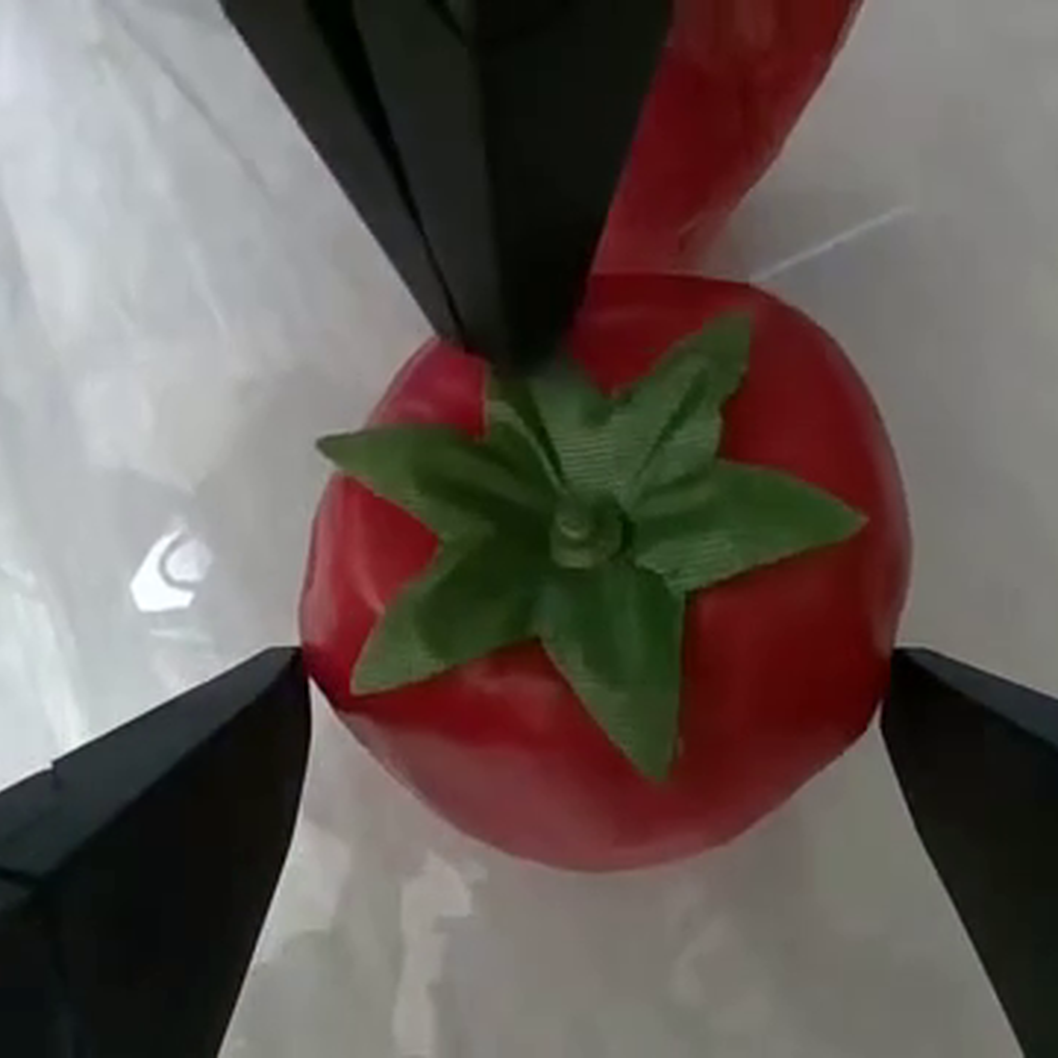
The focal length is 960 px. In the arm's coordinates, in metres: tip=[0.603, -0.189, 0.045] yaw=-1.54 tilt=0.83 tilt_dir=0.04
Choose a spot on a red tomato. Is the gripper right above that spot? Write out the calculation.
Red tomato: at (601, 559)
Going straight down, the gripper lands at: (609, 704)
Error right in the picture ≈ -0.002 m
Error up in the picture ≈ 0.004 m
Picture right, in the arm's axes = (cos(yaw), sin(yaw)) = (cos(-1.54), sin(-1.54)) = (0.031, -1.000)
Picture up, in the arm's axes = (-sin(yaw), cos(yaw)) = (1.000, 0.031)
Move = error right × picture right + error up × picture up = -0.002 × (0.031, -1.000) + 0.004 × (1.000, 0.031) = (0.004, 0.002) m
Target = tip + move = (0.603, -0.189) + (0.004, 0.002) = (0.607, -0.187) m
Length of the move = √(0.004² + 0.002²) = 0.004 m
Lined up (within 0.02 m)? 0.004 < 0.02, so yes
